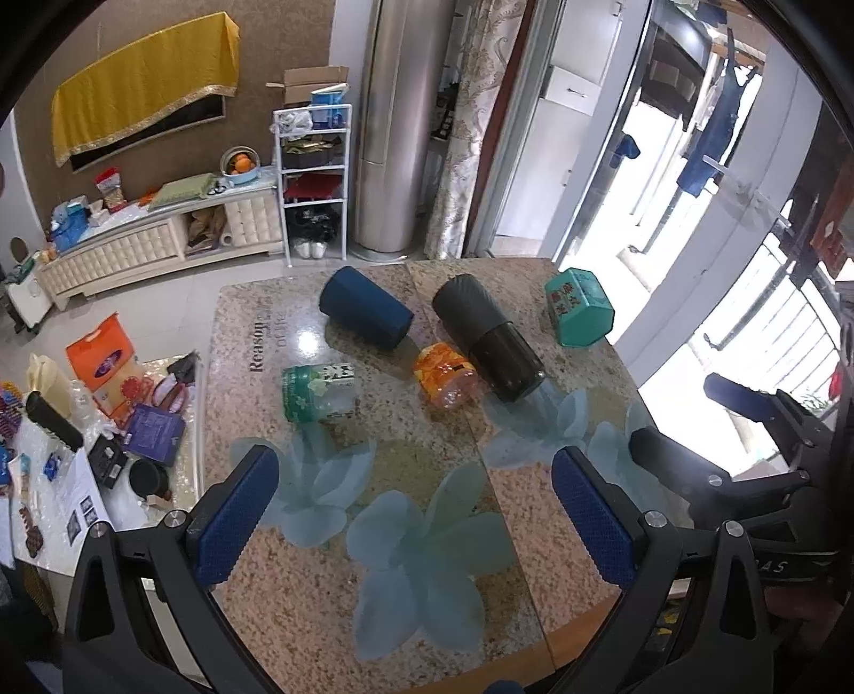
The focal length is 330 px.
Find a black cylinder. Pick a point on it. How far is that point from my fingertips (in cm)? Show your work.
Where the fingertips would meet: pixel (419, 440), depth ≈ 13.1 cm
Black cylinder: pixel (475, 321), depth ≈ 40.9 cm
Forward = object depth - fingertip depth = 40.9 - 13.1 = 27.8 cm
Right of the fingertips ≈ 7.0 cm
Down from the fingertips ≈ -7.7 cm
Distance = sqrt(forward^2 + right^2 + down^2) = sqrt(27.8^2 + 7.0^2 + (-7.7)^2) = 29.7 cm
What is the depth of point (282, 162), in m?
1.197
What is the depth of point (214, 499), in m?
0.074
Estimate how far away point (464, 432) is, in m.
0.389
